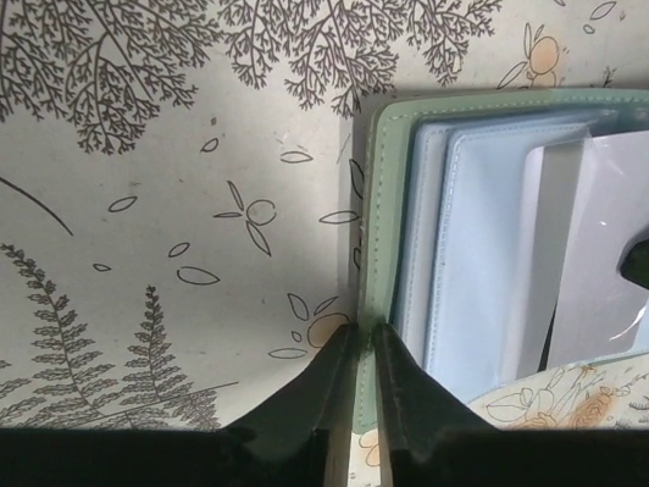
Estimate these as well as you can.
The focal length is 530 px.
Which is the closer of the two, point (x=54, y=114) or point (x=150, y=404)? point (x=54, y=114)
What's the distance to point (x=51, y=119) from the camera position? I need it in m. 0.100 m
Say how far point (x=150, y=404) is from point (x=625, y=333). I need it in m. 0.162 m
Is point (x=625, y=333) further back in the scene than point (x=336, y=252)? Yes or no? yes
